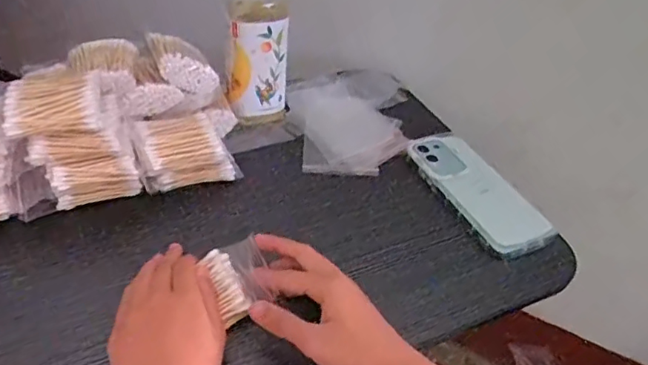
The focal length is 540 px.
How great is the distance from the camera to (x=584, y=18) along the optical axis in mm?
499

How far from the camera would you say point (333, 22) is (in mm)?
850

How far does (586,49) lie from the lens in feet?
1.674

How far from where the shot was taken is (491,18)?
24.22 inches

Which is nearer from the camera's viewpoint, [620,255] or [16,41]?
[620,255]

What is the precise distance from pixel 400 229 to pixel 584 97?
234mm

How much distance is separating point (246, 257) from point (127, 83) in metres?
0.202

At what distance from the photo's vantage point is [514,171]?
2.436 ft

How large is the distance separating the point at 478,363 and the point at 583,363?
166 millimetres

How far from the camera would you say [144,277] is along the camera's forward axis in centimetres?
41.8

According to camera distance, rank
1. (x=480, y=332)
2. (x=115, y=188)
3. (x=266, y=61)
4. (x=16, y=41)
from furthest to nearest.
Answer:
(x=16, y=41) > (x=480, y=332) > (x=266, y=61) > (x=115, y=188)

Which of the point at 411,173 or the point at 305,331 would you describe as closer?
the point at 305,331

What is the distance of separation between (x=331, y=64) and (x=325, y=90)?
0.238m

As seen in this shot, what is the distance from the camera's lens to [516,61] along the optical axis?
1.988 feet

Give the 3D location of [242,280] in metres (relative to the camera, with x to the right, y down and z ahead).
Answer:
(-0.064, 0.077, 0.426)

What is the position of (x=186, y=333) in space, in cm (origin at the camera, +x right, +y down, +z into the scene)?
(-9.4, 10.3, 37.3)

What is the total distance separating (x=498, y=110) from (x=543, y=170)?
0.100 meters

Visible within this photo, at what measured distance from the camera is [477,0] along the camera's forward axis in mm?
629

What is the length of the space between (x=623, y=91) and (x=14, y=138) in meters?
0.536

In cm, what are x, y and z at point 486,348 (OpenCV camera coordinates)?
(27.6, 28.1, 92.4)

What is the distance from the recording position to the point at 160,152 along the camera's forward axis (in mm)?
483

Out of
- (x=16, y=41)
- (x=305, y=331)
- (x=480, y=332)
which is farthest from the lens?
(x=16, y=41)

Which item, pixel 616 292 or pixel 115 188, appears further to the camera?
pixel 616 292
